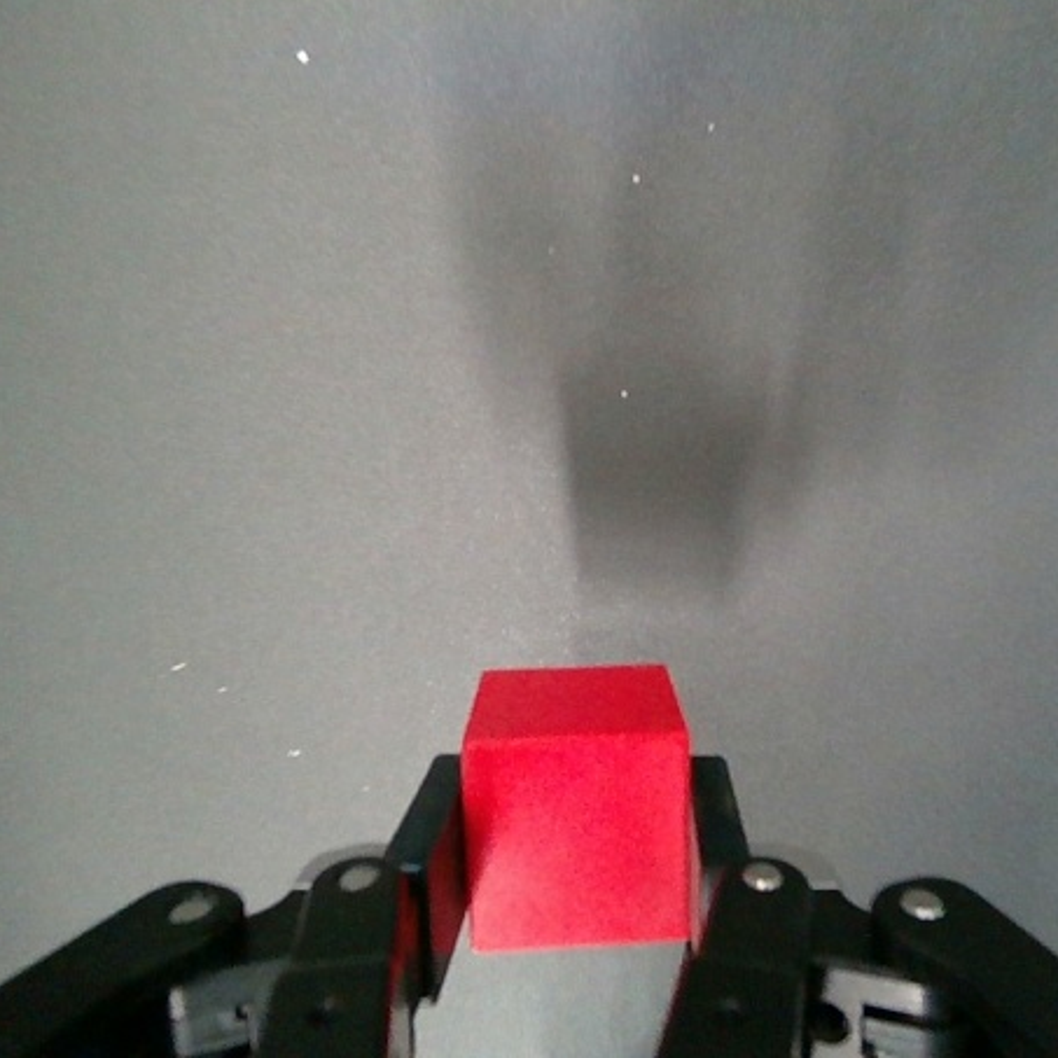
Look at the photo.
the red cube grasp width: 3.4 cm
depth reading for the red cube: 13.7 cm
